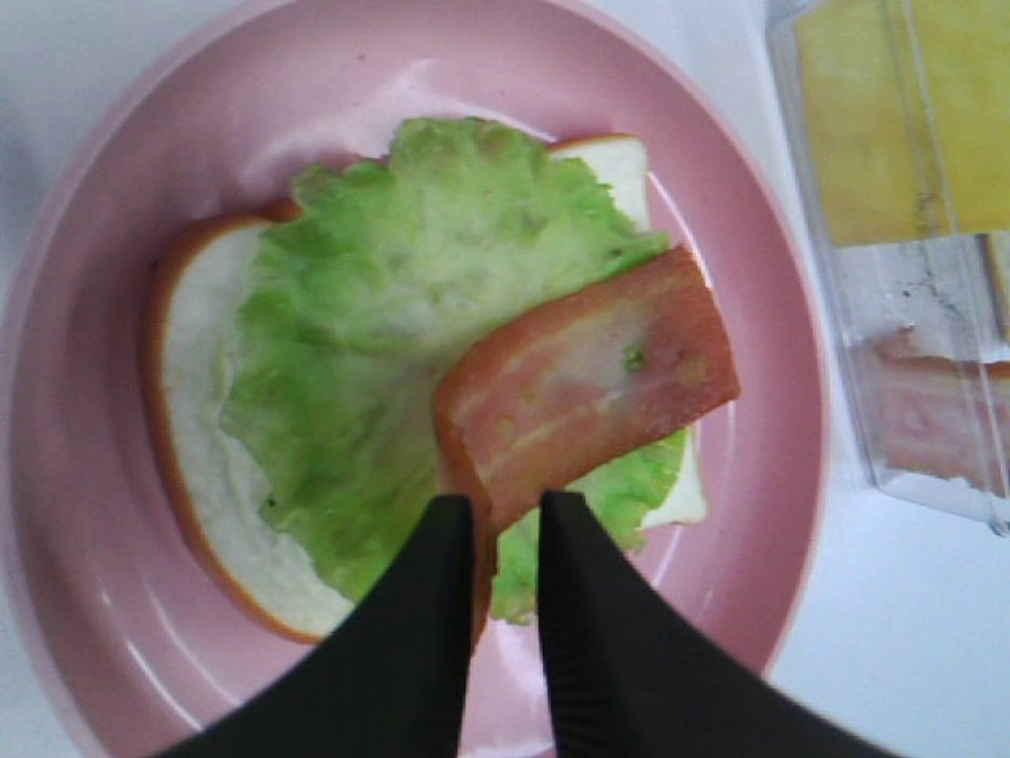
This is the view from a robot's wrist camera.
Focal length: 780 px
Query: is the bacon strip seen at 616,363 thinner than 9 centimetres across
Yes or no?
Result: yes
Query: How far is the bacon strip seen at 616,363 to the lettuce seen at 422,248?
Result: 5.5 centimetres or so.
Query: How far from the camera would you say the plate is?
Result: It's 15.6 centimetres away.
